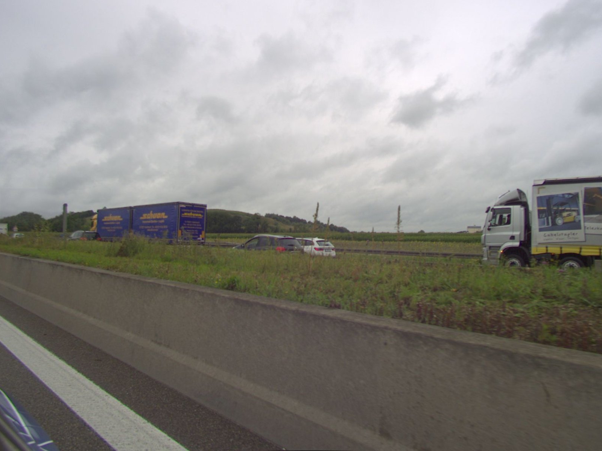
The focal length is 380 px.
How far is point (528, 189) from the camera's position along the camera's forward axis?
620 inches

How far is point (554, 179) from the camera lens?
14.8 m

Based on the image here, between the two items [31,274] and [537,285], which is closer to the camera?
[537,285]

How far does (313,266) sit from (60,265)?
4.33 m

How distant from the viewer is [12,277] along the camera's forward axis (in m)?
8.26

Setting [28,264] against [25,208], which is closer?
[28,264]

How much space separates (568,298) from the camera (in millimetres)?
2935

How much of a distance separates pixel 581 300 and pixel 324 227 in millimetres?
2729

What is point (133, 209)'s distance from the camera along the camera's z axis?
34.6 meters

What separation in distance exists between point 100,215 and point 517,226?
125ft

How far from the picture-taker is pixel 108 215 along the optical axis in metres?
38.3

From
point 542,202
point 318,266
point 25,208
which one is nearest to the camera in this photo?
point 318,266

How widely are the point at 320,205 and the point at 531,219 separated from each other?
48.0ft

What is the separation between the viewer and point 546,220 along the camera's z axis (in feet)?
50.1

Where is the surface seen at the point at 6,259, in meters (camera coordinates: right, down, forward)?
(-6.99, 0.79, 9.14)

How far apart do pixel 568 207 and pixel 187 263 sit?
14857mm

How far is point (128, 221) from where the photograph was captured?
3512cm

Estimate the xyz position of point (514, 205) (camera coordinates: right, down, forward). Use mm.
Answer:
(9511, -882, 16430)

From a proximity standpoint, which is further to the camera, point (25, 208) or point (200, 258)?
point (25, 208)

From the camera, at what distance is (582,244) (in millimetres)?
14161

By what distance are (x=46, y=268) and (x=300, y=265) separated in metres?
4.69

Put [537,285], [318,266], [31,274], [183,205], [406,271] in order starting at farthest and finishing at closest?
1. [183,205]
2. [31,274]
3. [318,266]
4. [406,271]
5. [537,285]

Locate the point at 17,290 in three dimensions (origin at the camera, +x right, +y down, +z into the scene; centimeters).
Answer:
(-575, 128, 780)
